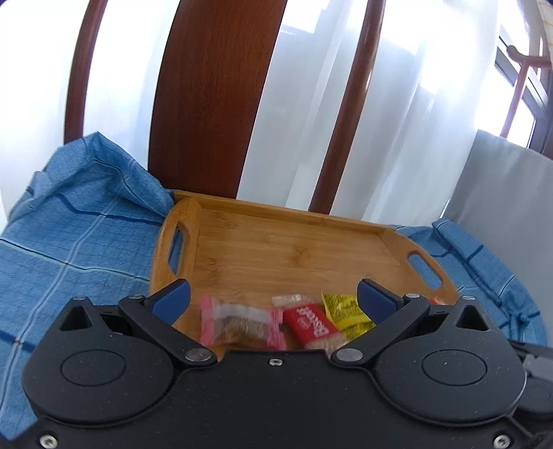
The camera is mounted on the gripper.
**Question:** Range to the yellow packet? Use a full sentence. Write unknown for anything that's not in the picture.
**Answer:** The yellow packet appears at a camera distance of 22.6 cm.

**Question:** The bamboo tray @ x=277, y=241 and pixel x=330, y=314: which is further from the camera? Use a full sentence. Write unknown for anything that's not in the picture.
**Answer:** Out of the bamboo tray @ x=277, y=241 and pixel x=330, y=314, the one further from the camera is the bamboo tray @ x=277, y=241.

